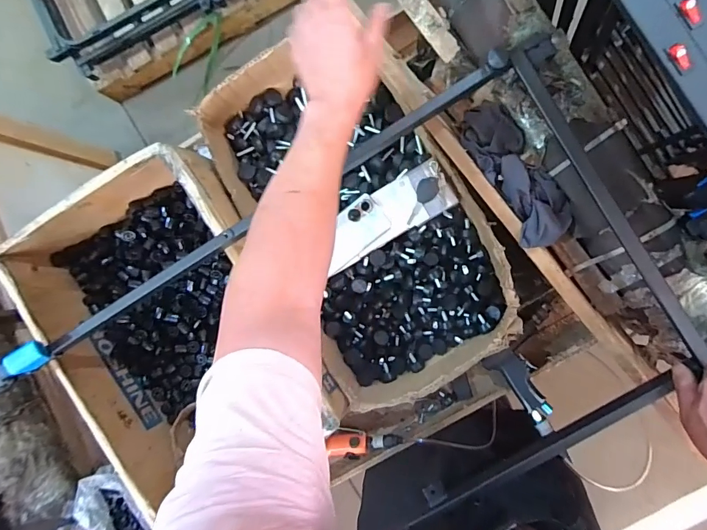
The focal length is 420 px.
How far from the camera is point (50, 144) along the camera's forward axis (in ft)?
4.12

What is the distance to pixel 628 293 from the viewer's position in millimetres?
564

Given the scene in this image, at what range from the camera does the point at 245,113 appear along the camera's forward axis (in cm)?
78.3

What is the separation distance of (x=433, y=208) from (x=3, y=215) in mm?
1005

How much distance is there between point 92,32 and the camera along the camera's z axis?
143.5 centimetres

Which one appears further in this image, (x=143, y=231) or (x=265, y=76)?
(x=143, y=231)

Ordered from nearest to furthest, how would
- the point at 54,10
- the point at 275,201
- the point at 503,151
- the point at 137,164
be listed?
the point at 275,201, the point at 503,151, the point at 137,164, the point at 54,10

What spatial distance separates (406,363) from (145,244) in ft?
1.69

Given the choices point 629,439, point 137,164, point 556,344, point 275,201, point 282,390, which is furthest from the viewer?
point 629,439

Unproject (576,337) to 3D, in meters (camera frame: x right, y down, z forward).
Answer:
(0.433, 0.141, 0.764)

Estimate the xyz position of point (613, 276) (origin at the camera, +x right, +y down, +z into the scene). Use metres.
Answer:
(0.371, 0.016, 0.558)

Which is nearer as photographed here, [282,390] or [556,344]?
[282,390]

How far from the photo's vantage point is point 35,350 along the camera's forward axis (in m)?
0.64

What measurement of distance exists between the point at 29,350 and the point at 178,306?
22.2cm

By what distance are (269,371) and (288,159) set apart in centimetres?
23.9

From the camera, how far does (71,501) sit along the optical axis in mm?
743

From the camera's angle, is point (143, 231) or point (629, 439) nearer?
point (143, 231)

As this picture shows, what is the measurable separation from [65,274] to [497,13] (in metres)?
0.84

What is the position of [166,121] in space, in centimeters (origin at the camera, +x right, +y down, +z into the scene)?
(-68.3, -53.3, 164.7)

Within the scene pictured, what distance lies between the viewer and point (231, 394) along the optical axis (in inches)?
13.08

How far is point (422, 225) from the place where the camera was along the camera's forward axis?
0.70 metres

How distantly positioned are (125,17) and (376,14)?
1.31 metres

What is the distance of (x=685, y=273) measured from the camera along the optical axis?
0.51 m
